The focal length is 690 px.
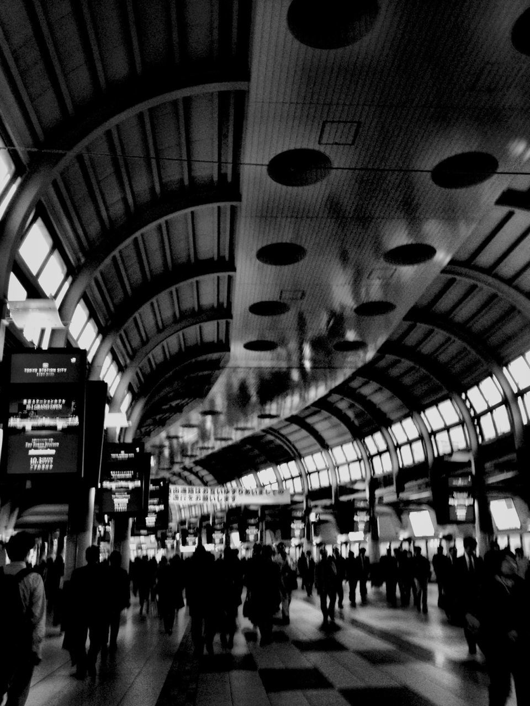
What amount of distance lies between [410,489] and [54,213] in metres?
31.7

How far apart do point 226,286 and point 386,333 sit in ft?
20.7

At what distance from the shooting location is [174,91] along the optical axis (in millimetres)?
12414

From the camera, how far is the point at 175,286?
2198 cm

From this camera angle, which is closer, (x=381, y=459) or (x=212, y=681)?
(x=212, y=681)

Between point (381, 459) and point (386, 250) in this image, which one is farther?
point (381, 459)

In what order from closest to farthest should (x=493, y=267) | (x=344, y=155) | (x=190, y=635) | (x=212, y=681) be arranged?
(x=212, y=681)
(x=344, y=155)
(x=190, y=635)
(x=493, y=267)

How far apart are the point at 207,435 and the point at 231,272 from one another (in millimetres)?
25501

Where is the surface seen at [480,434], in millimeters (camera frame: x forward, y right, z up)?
(35500, 11038, -4198)

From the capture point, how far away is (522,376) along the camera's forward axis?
30.8m

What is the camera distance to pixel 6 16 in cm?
1019

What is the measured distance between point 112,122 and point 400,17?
534cm

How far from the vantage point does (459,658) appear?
1212 centimetres

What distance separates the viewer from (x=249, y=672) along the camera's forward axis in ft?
36.3

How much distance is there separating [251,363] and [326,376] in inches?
191

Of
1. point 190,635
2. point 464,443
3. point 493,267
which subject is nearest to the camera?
point 190,635

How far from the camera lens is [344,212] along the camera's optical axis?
53.6 feet

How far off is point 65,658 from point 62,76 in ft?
35.6

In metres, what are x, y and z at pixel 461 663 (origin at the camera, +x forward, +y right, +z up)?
(11.59, 3.28, -5.19)

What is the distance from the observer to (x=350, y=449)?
51156 millimetres

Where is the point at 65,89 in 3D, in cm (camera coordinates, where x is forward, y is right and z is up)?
(1213, -349, 462)

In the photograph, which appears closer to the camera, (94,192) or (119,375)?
(94,192)

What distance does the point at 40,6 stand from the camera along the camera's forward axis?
10477mm
